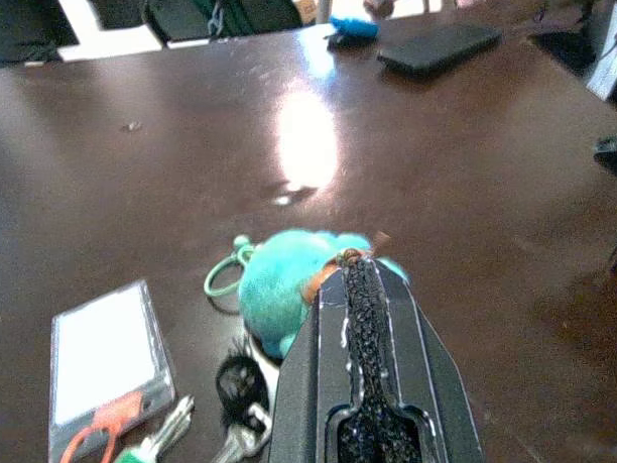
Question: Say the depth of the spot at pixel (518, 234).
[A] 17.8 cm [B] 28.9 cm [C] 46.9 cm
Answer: B

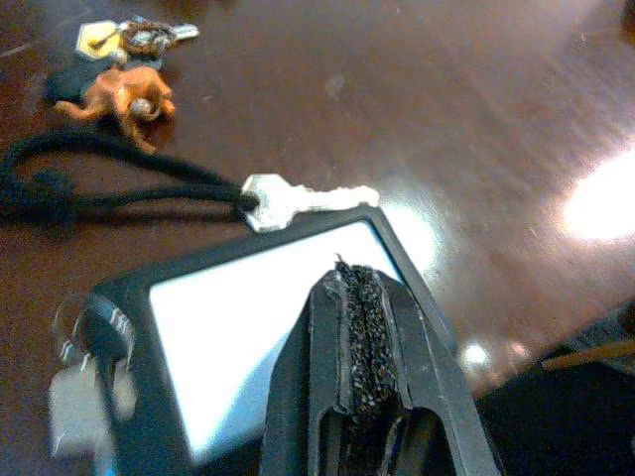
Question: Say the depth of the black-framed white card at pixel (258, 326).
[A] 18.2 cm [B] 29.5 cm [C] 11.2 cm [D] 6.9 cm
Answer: C

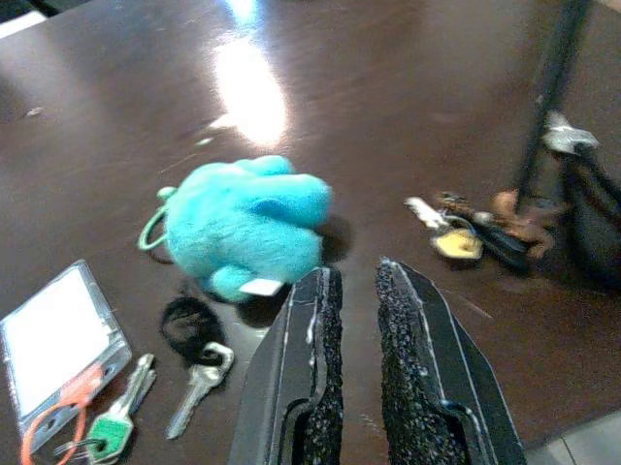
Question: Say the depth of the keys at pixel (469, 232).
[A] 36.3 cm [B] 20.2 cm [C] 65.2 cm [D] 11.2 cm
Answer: B

